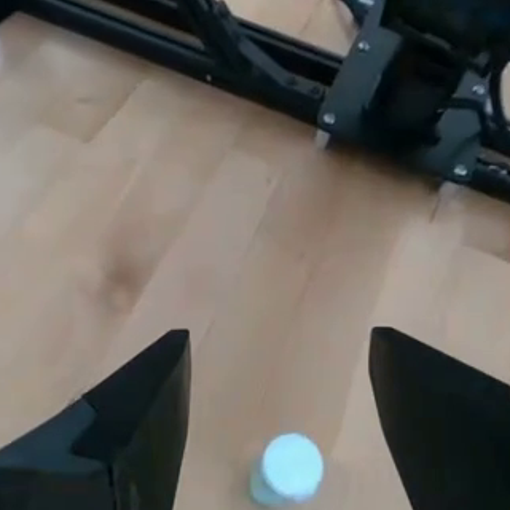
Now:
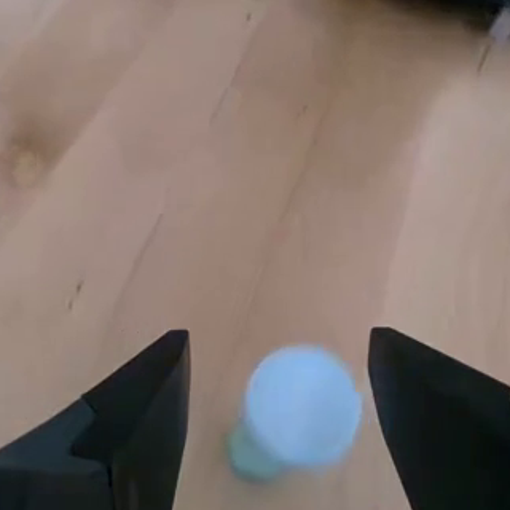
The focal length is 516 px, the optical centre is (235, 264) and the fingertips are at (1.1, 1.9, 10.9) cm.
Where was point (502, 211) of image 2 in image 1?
[437, 329]
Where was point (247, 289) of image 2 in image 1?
[262, 386]
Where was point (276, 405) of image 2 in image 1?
[278, 466]
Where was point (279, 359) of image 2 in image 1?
[281, 444]
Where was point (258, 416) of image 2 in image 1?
[269, 471]
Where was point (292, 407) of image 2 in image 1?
[287, 469]
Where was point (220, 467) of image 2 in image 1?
[243, 500]
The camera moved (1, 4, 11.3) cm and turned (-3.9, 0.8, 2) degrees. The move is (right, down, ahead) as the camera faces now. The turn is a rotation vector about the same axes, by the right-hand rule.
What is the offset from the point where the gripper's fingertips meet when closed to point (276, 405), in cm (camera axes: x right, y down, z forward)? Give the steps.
Same point in image 1: (278, 466)
Lens distortion: small
With the camera's turn undone = (278, 466) rotated by (3.9, -0.8, -2) degrees = (276, 425)
Shift in y = 425 - 405 = 20 px
Pixels from centre = 425 - 264 = 161 px
Depth = (focal length * move down - pixels from centre * move ahead) / shift = (516 * 4 - 161 * 11.3) / 20 = (2064 - 1819.3) / 20 = 244.7 / 20 = 12.2 cm
Right of the camera = (x - centre x) * depth / focal length = (276 - 235) * 12.2 / 516 = 1.0 cm
Down from the camera = (y - centre y) * depth / focal length = (405 - 264) * 12.2 / 516 = 3.3 cm
From the fingertips = (right, down, depth) - fingertips = (1.0, 3.3, 12.2) - (1.1, 1.9, 10.9) = (-0.1, 1.4, 1.3) cm
Between the fingers? maybe
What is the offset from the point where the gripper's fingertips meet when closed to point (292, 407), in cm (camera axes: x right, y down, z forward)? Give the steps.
Same point in image 1: (287, 469)
Lens distortion: small, but the parallax is too slight for a reliable depth
Depth by eye ≈ 11.4 cm
Right of the camera = (x - centre x) * depth / focal length = (292 - 235) * 11.4 / 516 = 1.3 cm
Down from the camera = (y - centre y) * depth / focal length = (407 - 264) * 11.4 / 516 = 3.2 cm
From the fingertips = (right, down, depth) - fingertips = (1.3, 3.2, 11.4) - (1.1, 1.9, 10.9) = (0.2, 1.3, 0.5) cm
Between the fingers? maybe
